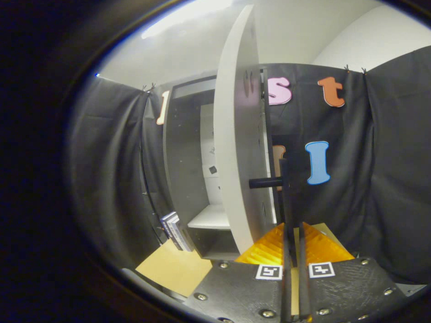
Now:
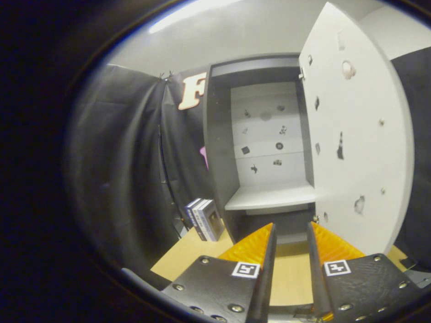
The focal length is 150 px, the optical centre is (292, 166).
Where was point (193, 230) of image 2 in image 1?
[170, 240]
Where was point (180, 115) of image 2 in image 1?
[158, 129]
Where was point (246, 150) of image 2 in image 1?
[213, 170]
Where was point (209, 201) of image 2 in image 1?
[179, 217]
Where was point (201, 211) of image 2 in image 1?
[174, 224]
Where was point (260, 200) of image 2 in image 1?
[222, 220]
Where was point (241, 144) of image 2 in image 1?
[209, 164]
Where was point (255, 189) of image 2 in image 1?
[220, 208]
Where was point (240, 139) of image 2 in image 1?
[208, 158]
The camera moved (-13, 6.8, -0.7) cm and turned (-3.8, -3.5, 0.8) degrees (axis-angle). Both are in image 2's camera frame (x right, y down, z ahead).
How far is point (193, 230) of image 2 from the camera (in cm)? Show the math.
In image 1: (170, 240)
Lens distortion: too large to triangulate
Depth ≈ 72.9 cm
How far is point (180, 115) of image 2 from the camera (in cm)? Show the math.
In image 1: (158, 129)
Lens distortion: too large to triangulate
Depth ≈ 71.7 cm
